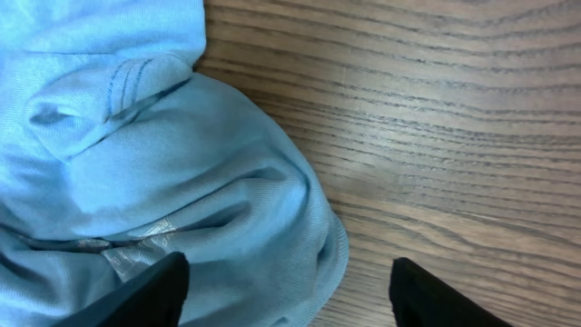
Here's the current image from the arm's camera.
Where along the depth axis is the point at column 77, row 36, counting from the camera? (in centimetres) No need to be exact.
That's 13cm.
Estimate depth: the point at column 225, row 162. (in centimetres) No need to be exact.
The point at column 225, row 162 sits about 14cm away.
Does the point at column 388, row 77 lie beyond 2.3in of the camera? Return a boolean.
true
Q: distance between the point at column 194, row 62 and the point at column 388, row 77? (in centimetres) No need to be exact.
Best guess: 9cm.
